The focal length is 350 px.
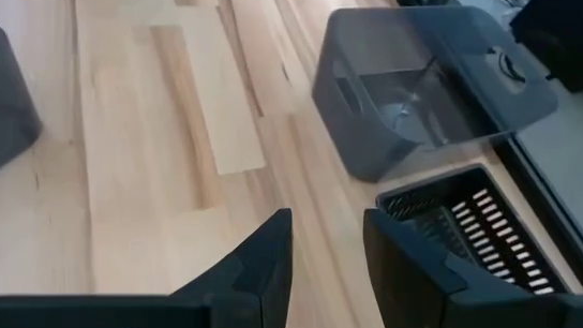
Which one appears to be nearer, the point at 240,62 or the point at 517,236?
the point at 517,236

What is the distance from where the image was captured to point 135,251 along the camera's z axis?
9.51 inches

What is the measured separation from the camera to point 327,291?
10.21 inches

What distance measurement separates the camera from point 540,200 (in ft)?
1.13

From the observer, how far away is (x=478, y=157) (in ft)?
1.19

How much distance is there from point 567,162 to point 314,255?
204.2 cm

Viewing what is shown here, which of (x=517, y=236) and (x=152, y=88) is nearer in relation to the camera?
(x=517, y=236)

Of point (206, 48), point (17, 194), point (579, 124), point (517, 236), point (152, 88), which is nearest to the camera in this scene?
point (17, 194)

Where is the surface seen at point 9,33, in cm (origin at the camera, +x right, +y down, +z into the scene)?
(-24.5, -11.3, 30.4)

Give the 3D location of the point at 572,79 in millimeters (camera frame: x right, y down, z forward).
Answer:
(1501, -448, 1793)

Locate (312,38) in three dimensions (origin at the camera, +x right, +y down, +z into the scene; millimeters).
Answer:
(24, -143, 392)

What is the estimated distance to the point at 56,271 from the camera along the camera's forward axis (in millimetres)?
225

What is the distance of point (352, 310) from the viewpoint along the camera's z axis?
257 mm

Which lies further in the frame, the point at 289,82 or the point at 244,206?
the point at 289,82

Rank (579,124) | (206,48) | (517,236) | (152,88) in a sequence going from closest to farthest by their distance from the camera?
(517,236)
(152,88)
(206,48)
(579,124)

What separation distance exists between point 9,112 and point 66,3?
0.546 feet

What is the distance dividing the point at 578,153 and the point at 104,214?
2.27 meters

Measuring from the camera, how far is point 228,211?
0.888 feet

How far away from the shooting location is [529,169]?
1.159 feet

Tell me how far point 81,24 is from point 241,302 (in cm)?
36.8

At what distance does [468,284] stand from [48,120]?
31.1 cm

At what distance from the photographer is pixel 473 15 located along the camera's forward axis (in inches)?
14.03

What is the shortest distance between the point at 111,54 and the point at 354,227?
0.873ft
